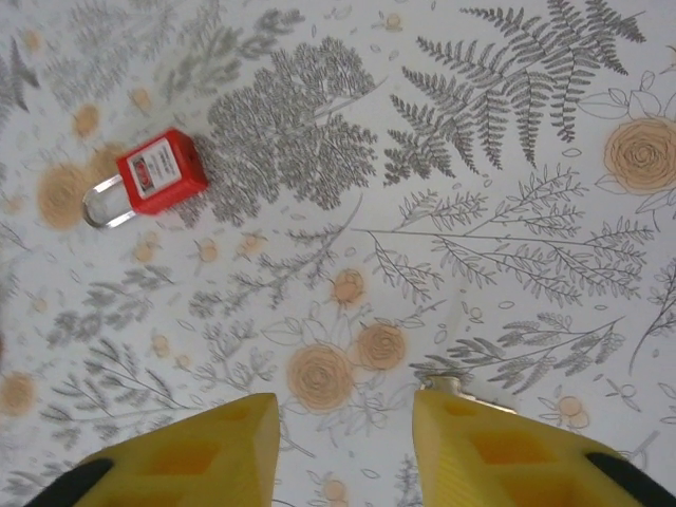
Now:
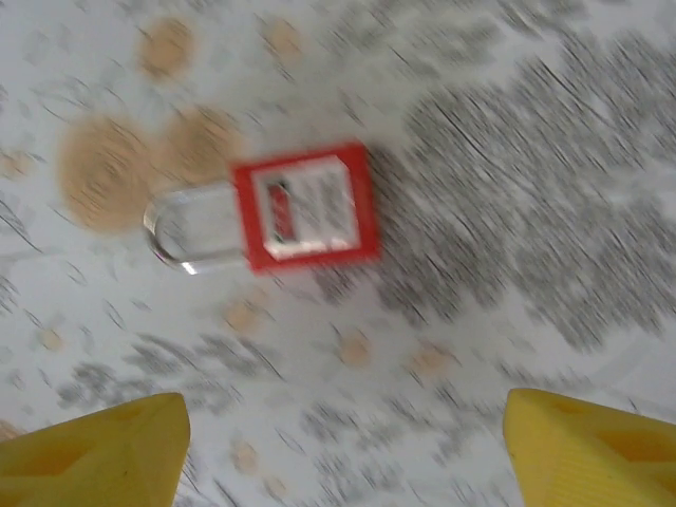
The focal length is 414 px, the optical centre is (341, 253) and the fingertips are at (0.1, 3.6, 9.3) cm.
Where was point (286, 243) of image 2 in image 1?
[147, 189]
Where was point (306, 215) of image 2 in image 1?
[154, 171]
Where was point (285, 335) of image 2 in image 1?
[170, 255]
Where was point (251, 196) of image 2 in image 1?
[128, 171]
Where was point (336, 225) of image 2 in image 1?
[169, 171]
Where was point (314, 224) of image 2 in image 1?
[159, 175]
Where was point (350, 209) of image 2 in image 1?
[174, 161]
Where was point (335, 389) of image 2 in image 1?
[203, 280]
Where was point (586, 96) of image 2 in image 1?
[289, 77]
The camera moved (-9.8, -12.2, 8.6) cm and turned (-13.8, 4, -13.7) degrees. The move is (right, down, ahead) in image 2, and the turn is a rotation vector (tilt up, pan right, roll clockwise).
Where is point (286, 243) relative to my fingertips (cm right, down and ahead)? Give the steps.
Same point in image 1: (147, 189)
Lens distortion: small
Corrected for the turn = (147, 189) rotated by (13.8, -4, 13.7) degrees = (128, 22)
Disparity in y = 22 - 243 = -221 px
Pixels from centre = 22 - 253 = -231 px
Depth = (focal length · move down - pixels from centre · move ahead) / disparity = (414 · (-12.2) - (-231) · 8.6) / (-221) = (-5050.8 - (-1986.6)) / (-221) = -3064.2 / (-221) = 13.9 cm
Right of the camera = (x - centre x) · depth / focal length = (286 - 341) · 13.9 / 414 = -1.8 cm
Down from the camera = (y - centre y) · depth / focal length = (243 - 253) · 13.9 / 414 = -0.3 cm
Offset = (right, down, depth) - fingertips = (-1.8, -0.3, 13.9) - (0.1, 3.6, 9.3) = (-1.9, -3.9, 4.6) cm
Would closing now pinch that exact spot? no
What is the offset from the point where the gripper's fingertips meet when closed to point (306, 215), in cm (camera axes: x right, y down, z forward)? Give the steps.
Same point in image 1: (154, 171)
Lens distortion: small
Corrected for the turn = (154, 171) rotated by (13.8, -4, 13.7) degrees = (139, 2)
Disparity in y = 2 - 215 = -213 px
Pixels from centre = 2 - 253 = -251 px
Depth = (focal length · move down - pixels from centre · move ahead) / disparity = (414 · (-12.2) - (-251) · 8.6) / (-213) = (-5050.8 - (-2158.6)) / (-213) = -2892.2 / (-213) = 13.6 cm
Right of the camera = (x - centre x) · depth / focal length = (306 - 341) · 13.6 / 414 = -1.1 cm
Down from the camera = (y - centre y) · depth / focal length = (215 - 253) · 13.6 / 414 = -1.2 cm
Offset = (right, down, depth) - fingertips = (-1.1, -1.2, 13.6) - (0.1, 3.6, 9.3) = (-1.2, -4.8, 4.3) cm
Would closing now pinch that exact spot? no
